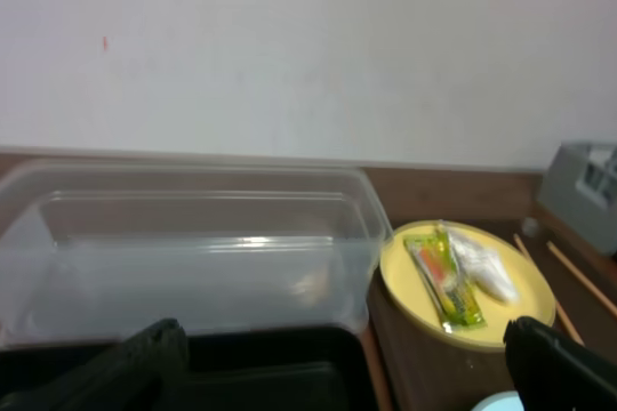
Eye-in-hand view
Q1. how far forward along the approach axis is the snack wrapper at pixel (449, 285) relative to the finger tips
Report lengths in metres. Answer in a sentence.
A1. The snack wrapper at pixel (449, 285) lies ahead of the gripper tips, along the gripper axis, by 0.25 m.

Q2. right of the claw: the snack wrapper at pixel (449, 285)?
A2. yes

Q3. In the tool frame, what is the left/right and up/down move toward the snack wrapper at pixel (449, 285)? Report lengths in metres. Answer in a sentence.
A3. To line the gripper up with the snack wrapper at pixel (449, 285) in its own frame, it should move 0.11 m to the right and 0.18 m down.

